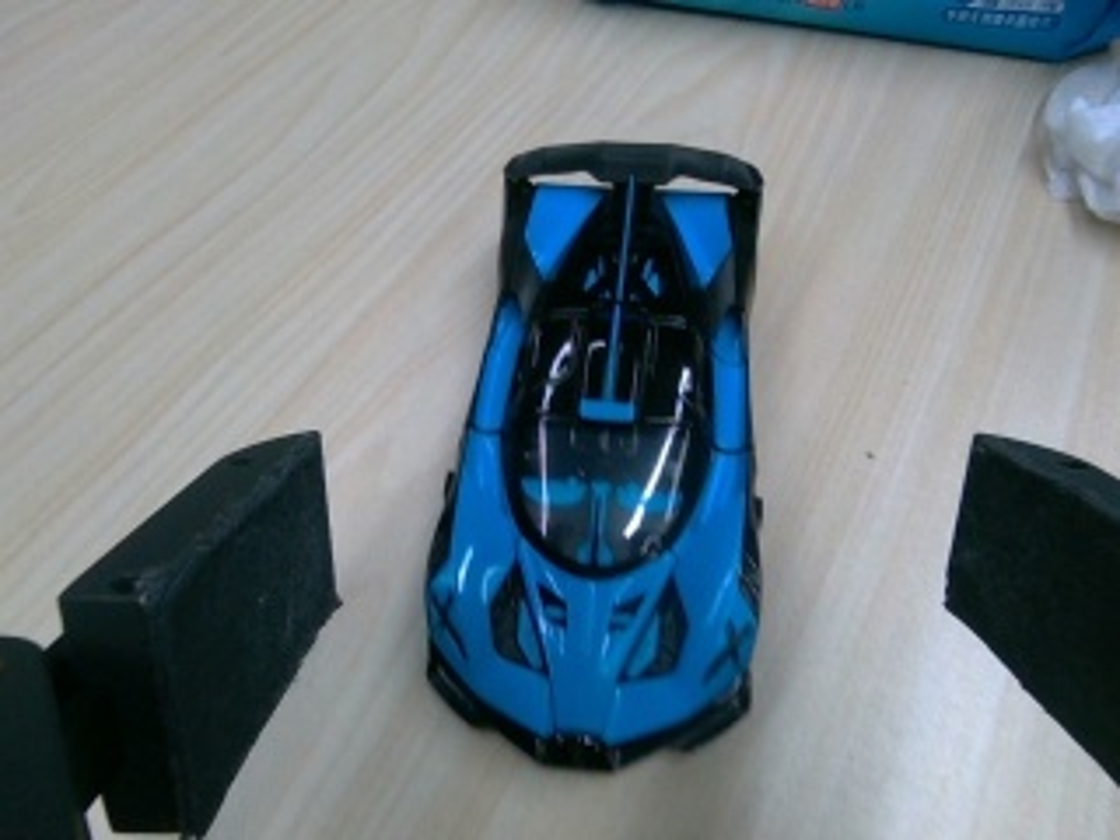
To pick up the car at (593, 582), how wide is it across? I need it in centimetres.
6.4 cm wide.
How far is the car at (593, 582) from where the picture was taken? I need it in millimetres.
Depth: 151 mm.
